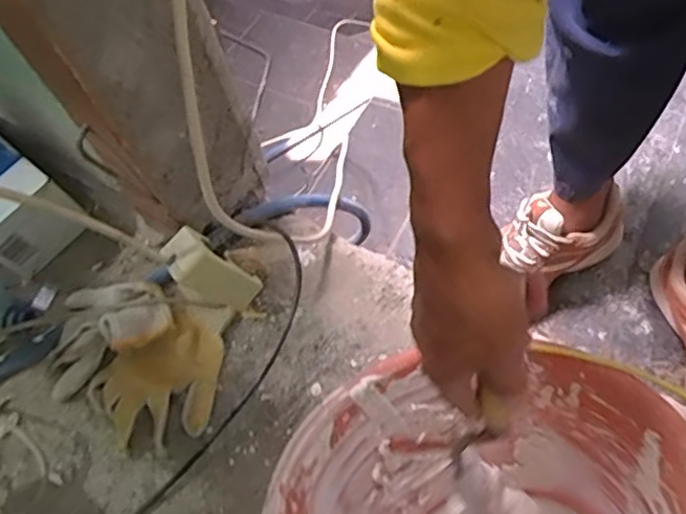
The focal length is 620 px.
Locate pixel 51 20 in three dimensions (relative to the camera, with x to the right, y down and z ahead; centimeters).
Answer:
(-21.9, -18.0, 47.4)

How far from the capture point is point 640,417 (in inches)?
17.03

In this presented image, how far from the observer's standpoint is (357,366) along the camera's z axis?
2.264 ft

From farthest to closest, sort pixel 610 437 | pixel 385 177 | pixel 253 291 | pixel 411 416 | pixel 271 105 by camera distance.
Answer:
pixel 271 105, pixel 385 177, pixel 253 291, pixel 411 416, pixel 610 437

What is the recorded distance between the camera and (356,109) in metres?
1.60

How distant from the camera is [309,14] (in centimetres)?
211.7

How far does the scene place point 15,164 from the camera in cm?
72.4

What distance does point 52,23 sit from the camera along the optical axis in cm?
47.6

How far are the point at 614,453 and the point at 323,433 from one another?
22.4cm

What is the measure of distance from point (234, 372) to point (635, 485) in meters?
0.42

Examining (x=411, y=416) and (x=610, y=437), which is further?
(x=411, y=416)

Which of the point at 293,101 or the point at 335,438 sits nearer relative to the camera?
the point at 335,438

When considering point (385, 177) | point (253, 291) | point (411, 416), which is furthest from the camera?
point (385, 177)

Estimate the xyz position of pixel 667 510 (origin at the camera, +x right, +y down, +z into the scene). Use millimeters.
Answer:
(221, 171, 421)

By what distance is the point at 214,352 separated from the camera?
71.0cm

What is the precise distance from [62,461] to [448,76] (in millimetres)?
580

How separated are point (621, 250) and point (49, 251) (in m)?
0.75

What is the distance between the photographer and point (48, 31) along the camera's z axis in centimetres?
47.7

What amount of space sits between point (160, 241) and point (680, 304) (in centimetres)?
63.4

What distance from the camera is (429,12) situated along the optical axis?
289 mm

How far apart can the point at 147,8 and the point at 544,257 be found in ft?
1.73

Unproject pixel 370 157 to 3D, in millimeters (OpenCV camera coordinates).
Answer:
(59, -208, 1277)

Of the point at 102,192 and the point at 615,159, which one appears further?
the point at 102,192
